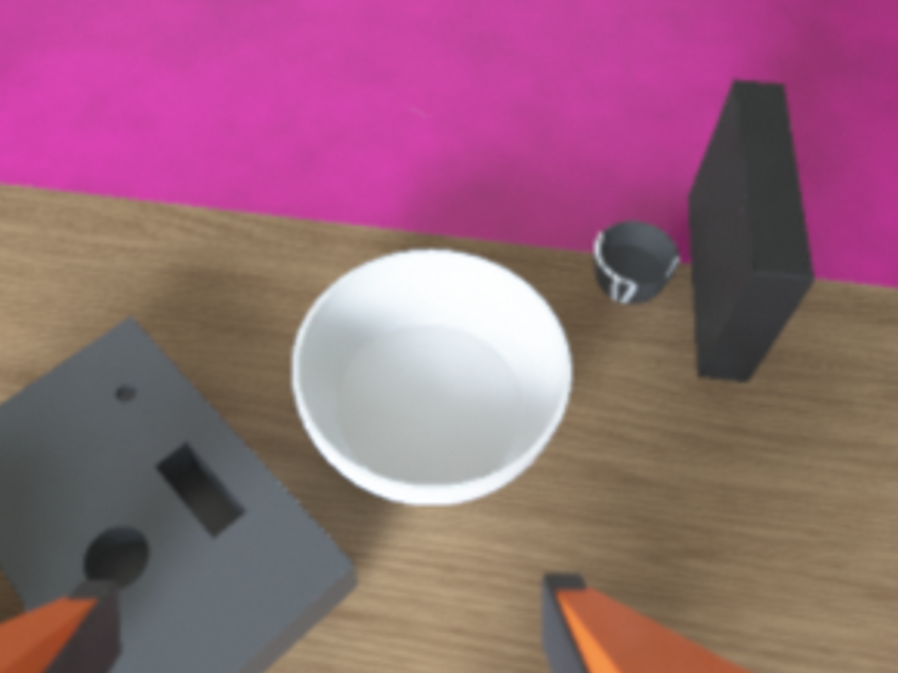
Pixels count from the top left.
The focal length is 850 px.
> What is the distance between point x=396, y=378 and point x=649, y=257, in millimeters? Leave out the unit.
129
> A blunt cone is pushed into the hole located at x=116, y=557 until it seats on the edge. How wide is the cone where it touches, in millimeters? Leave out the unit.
22
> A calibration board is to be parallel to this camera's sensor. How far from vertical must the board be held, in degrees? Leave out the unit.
58
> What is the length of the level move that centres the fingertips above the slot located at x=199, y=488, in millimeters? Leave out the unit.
103
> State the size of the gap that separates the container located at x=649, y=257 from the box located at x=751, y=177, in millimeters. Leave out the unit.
10
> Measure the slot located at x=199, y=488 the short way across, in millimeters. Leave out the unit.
14
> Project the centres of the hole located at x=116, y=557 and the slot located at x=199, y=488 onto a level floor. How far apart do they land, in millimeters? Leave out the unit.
35
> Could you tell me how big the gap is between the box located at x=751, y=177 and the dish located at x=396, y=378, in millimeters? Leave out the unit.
60
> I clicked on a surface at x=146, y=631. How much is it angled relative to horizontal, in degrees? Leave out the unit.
0
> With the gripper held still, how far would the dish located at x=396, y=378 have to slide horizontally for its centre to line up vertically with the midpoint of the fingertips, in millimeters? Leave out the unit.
127
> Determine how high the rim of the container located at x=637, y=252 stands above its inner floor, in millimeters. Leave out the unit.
14
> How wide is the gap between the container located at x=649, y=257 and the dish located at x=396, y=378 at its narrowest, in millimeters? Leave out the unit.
44
